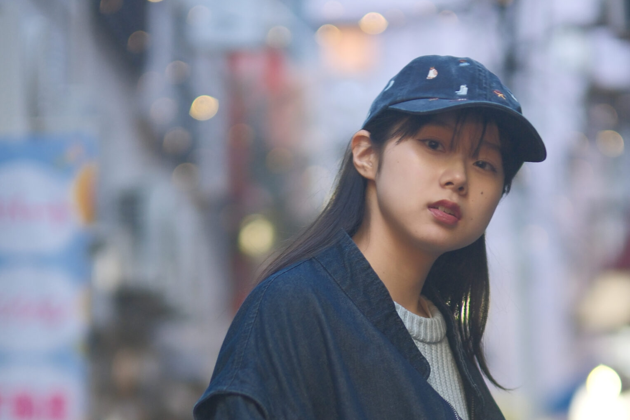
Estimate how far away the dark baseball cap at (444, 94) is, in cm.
247.5
